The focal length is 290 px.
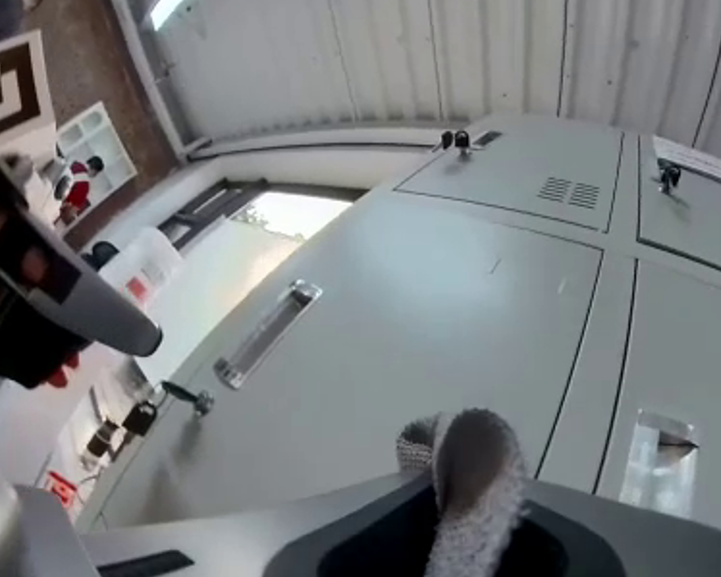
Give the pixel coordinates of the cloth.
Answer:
(459,568)

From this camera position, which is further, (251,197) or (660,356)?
(251,197)

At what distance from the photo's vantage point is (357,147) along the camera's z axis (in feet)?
6.972

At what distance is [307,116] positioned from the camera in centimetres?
258.1

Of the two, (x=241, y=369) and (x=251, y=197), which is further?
(x=251, y=197)

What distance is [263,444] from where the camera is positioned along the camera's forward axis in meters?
0.178

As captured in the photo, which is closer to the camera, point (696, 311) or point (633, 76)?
point (696, 311)

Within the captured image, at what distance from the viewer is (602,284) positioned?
0.566ft

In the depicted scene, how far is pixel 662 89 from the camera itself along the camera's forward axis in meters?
0.794

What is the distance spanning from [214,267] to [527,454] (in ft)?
7.844

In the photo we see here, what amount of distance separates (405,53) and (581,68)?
1.062m

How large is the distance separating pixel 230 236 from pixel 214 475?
8.538 ft

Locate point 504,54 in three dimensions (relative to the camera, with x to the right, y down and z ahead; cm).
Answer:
(67.1, -132.2, 126.4)

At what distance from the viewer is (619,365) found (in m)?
0.126

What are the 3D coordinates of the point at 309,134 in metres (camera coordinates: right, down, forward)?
(-0.476, -1.277, 2.433)

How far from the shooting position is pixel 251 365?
0.230 metres

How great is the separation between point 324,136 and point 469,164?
225.6 cm

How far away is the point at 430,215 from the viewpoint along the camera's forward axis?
1.004 ft
